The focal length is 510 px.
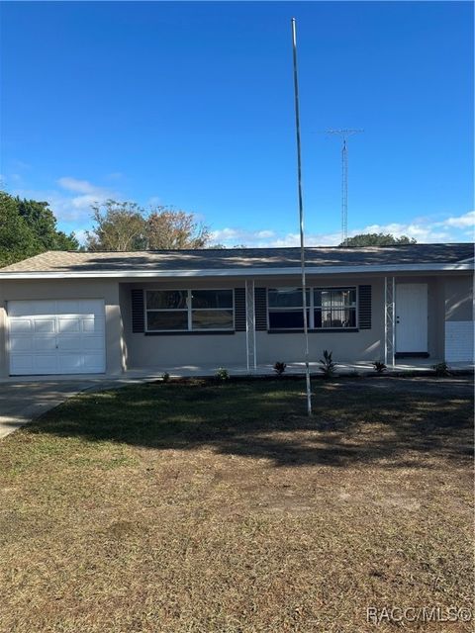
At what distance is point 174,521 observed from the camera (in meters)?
4.24

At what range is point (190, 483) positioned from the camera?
5211mm

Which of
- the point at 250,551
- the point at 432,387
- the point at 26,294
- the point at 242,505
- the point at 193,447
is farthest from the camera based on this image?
the point at 26,294

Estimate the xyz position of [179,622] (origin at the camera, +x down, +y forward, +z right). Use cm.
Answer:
(172, 289, -33)

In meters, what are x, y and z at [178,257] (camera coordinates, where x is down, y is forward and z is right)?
(-1.76, 15.40, -1.76)

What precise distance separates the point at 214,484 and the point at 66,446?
2501 millimetres

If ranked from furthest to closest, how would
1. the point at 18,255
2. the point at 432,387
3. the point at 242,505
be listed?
the point at 18,255
the point at 432,387
the point at 242,505

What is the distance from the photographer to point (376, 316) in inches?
572

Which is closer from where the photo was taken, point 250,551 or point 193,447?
point 250,551

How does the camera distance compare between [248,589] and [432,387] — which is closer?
[248,589]

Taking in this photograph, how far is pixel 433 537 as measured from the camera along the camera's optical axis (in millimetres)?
3830

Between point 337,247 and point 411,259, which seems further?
point 337,247

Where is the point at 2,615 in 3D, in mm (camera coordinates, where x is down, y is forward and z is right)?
(1752, 3008, -1375)

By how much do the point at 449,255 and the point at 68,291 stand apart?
10.2 metres

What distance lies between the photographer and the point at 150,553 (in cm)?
370

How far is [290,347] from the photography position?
47.8ft

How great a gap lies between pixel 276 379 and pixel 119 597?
29.6 ft

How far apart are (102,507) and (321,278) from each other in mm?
10563

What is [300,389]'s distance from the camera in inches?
411

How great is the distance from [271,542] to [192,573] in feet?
2.26

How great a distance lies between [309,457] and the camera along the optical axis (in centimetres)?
596

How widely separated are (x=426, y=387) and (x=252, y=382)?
3733 mm

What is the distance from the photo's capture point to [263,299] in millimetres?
14508
